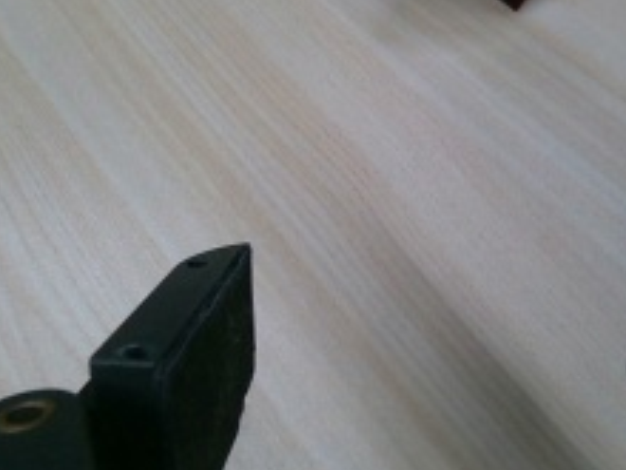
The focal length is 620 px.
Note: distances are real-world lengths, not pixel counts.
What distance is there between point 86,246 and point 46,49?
0.07m

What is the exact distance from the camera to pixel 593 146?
6.00 inches

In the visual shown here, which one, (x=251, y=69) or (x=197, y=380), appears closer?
(x=197, y=380)

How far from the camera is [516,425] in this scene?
0.453ft

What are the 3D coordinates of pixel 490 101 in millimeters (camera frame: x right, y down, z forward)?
(48, -36, 162)

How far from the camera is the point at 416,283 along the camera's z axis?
153 millimetres

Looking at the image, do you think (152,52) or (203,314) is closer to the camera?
(203,314)

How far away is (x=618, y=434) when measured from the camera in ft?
0.43

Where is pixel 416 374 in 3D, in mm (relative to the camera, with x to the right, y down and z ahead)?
(25, 34, 147)

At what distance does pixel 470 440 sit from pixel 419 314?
1.25 inches

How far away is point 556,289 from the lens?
0.14 metres

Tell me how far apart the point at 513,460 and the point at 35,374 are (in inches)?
4.84

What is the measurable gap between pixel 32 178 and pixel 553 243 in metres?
0.15

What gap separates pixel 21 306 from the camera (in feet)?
0.58

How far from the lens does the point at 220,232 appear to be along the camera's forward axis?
17.0 centimetres

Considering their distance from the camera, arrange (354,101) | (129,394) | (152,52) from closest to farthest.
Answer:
(129,394), (354,101), (152,52)

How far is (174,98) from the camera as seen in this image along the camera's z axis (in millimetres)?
185

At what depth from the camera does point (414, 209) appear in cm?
15.9

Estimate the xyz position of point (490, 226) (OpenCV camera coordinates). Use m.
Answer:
(0.045, -0.002, 0.153)

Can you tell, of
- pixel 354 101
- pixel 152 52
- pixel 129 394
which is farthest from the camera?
pixel 152 52

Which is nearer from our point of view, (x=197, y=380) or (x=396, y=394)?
(x=197, y=380)

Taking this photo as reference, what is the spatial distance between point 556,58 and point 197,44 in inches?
4.08

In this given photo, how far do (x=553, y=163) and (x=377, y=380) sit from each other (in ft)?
0.23
